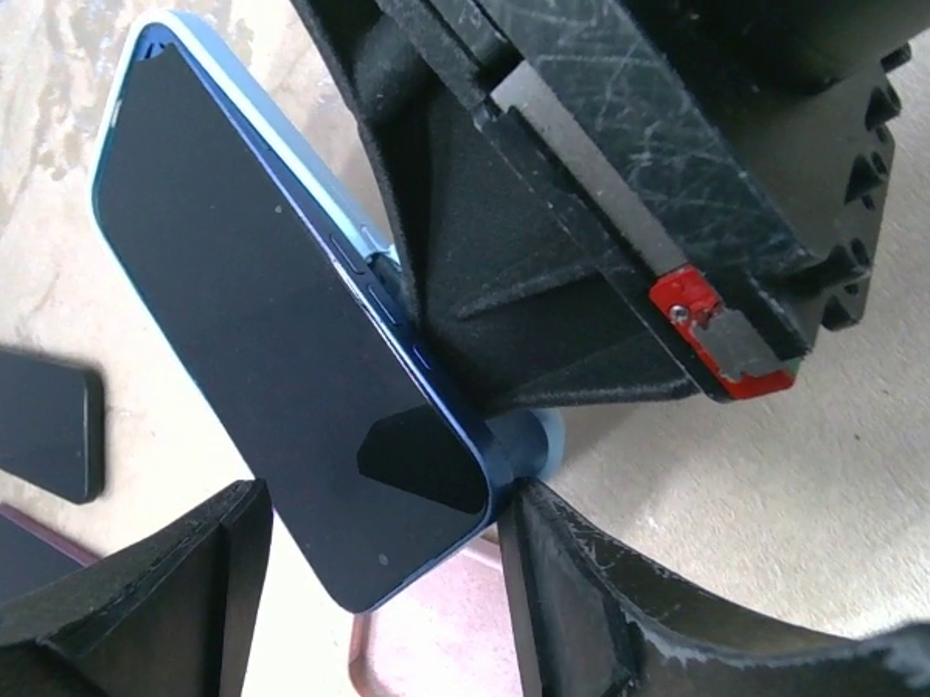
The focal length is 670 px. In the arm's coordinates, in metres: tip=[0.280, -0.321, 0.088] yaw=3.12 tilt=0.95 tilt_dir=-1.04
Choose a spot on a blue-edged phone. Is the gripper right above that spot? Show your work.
Blue-edged phone: at (236, 230)
Where the gripper would land: (387, 490)
Offset right in the image ≈ -0.037 m
Offset up in the image ≈ 0.059 m
Image right, in the arm's axes = (cos(yaw), sin(yaw)) = (cos(3.12), sin(3.12)) = (-1.000, 0.022)
Image up, in the arm's axes = (-sin(yaw), cos(yaw)) = (-0.022, -1.000)
Move = offset right * image right + offset up * image up = -0.037 * (-1.000, 0.022) + 0.059 * (-0.022, -1.000) = (0.036, -0.060) m
New position = tip + move = (0.280, -0.321) + (0.036, -0.060) = (0.316, -0.381) m
Distance to move = sqrt(0.036^2 + (-0.060)^2) = 0.070 m
Lined up (within 0.02 m)? 0.070 >= 0.02, so no
